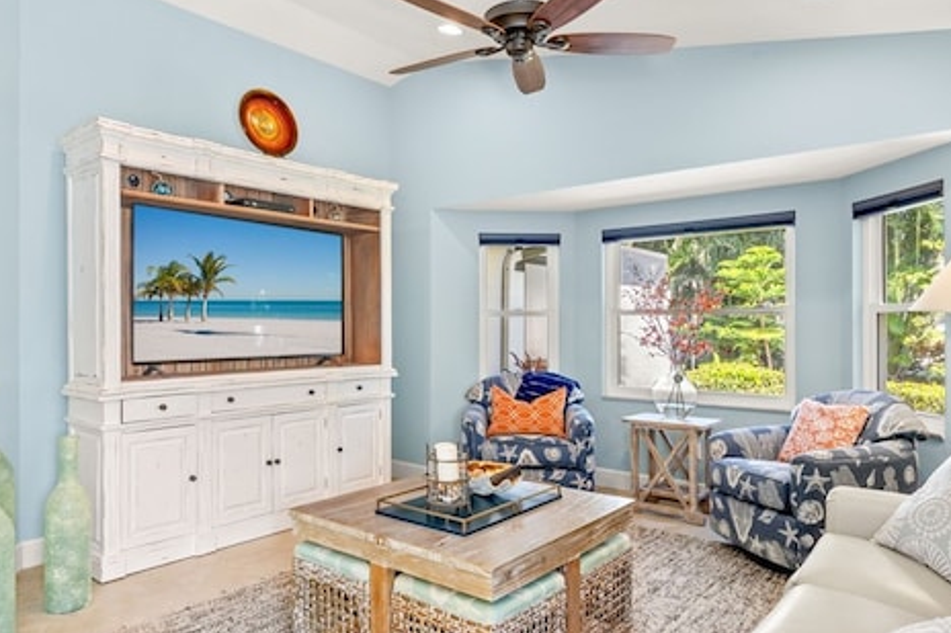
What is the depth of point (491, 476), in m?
2.701
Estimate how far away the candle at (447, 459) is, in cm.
252.5
